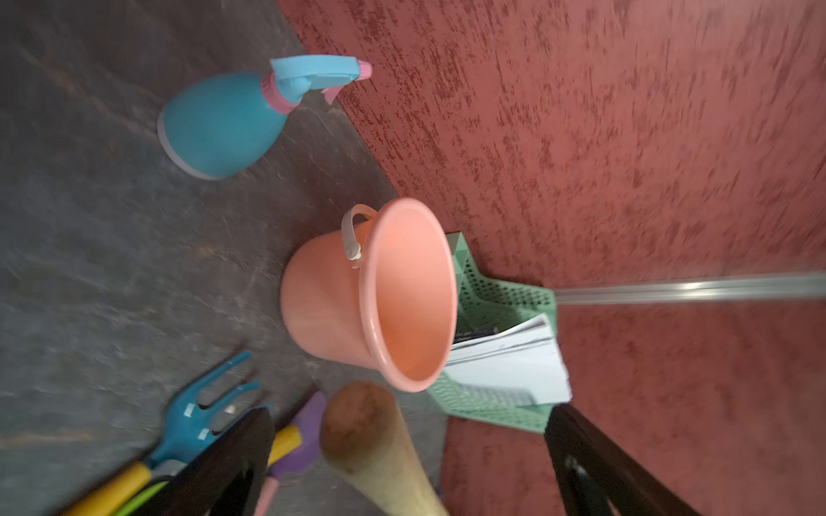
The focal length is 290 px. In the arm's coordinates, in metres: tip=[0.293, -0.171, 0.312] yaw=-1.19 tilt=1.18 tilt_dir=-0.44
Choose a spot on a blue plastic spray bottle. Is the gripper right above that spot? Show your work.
Blue plastic spray bottle: at (222, 122)
Where the gripper would land: (94, 363)
Offset right in the image: about 0.026 m
Offset up in the image: about 0.193 m
Image right, in the arm's axes = (cos(yaw), sin(yaw)) = (cos(-1.19), sin(-1.19)) = (0.372, -0.928)
Image up, in the arm's axes = (-sin(yaw), cos(yaw)) = (0.928, 0.372)
Move = offset right * image right + offset up * image up = 0.026 * (0.372, -0.928) + 0.193 * (0.928, 0.372) = (0.189, 0.048) m
Target = tip + move = (0.293, -0.171) + (0.189, 0.048) = (0.482, -0.123) m
Distance to move = sqrt(0.189^2 + 0.048^2) = 0.195 m
Lined up (within 0.02 m)? 0.195 >= 0.02, so no
